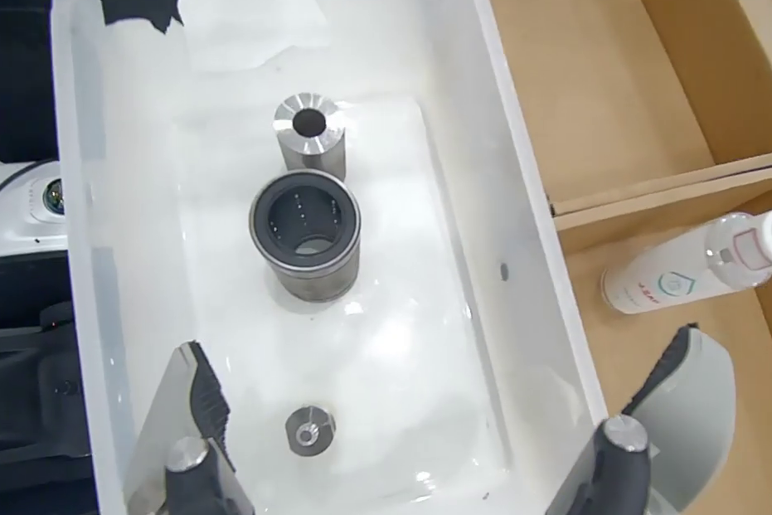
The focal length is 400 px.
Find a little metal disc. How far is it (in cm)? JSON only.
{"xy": [307, 430], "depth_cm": 19.3}
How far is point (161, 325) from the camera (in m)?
0.228
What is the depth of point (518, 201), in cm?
18.6
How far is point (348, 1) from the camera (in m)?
0.204
